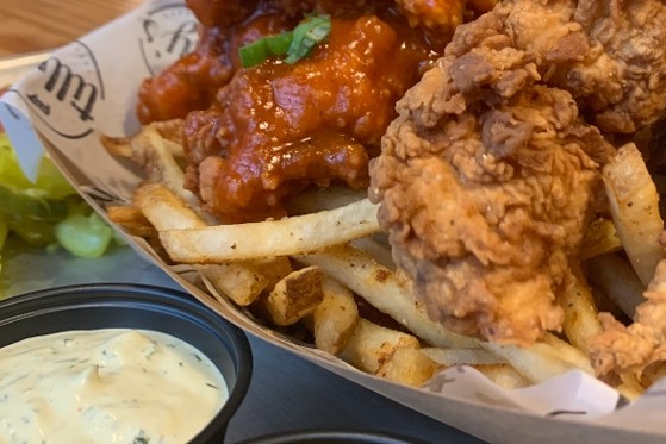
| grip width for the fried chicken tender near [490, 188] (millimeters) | 51 |
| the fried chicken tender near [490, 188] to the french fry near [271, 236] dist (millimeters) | 67 |
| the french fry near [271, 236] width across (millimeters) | 9 |
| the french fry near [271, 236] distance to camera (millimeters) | 369 |
